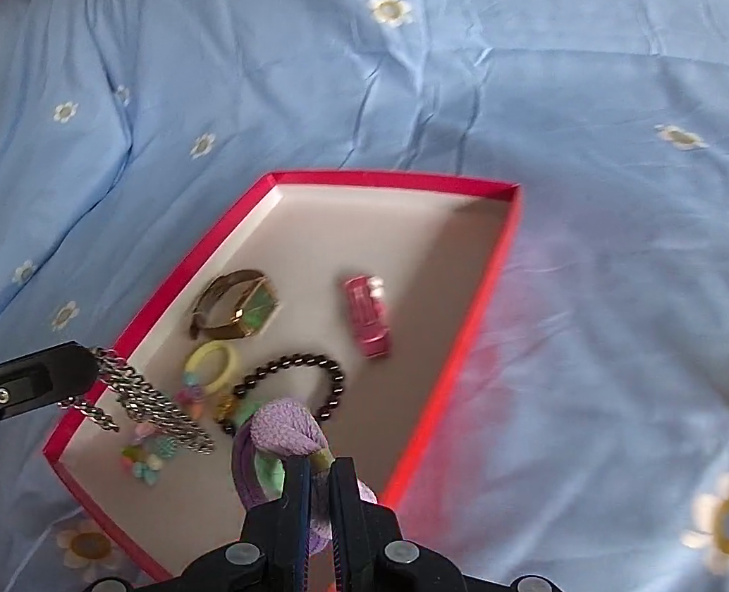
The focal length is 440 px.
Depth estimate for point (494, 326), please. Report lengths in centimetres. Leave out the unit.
22.5

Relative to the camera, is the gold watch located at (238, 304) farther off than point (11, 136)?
No

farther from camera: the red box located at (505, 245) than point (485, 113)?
No

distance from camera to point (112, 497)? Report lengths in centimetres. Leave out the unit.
20.4

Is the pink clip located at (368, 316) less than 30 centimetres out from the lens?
Yes

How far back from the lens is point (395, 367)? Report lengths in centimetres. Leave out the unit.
22.1

